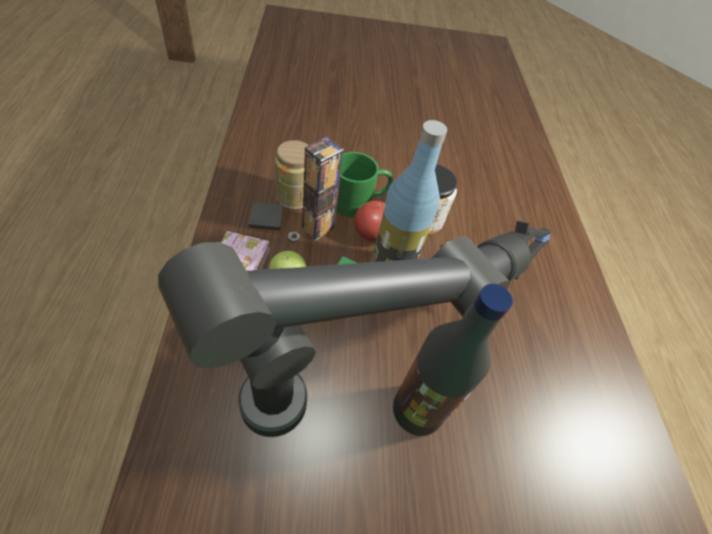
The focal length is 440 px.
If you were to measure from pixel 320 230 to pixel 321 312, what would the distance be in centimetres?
41.2

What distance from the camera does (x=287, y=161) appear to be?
748 millimetres

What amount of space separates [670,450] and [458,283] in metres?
0.454

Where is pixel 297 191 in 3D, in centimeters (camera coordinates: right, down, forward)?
(-10.7, -13.8, 79.7)

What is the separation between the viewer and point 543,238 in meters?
0.701

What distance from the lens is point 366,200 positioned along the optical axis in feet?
2.689

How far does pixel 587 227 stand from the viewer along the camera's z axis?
185.4 cm

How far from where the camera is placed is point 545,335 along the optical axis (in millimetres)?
735

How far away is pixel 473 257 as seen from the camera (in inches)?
20.28

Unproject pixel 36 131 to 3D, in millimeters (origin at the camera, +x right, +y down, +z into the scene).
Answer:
(-1319, -560, 1795)

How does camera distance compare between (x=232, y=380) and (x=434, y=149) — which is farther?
(x=232, y=380)

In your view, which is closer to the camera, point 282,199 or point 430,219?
point 430,219

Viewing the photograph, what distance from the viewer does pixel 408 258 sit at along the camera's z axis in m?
0.690

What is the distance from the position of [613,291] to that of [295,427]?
1511mm

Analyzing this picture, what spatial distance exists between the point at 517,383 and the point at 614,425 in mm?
151

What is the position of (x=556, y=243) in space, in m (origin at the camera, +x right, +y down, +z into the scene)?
(0.402, -0.047, 0.871)

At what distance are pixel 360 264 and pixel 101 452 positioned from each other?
1064mm

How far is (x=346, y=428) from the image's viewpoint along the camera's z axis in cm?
60.4

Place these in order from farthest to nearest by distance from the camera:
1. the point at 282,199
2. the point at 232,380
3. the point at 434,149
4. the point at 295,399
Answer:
the point at 282,199 → the point at 232,380 → the point at 295,399 → the point at 434,149

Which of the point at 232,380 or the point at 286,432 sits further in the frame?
the point at 232,380

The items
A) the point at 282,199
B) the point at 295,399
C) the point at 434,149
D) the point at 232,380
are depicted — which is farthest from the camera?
the point at 282,199

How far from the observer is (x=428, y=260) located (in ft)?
1.604

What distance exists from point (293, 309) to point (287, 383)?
0.168 m
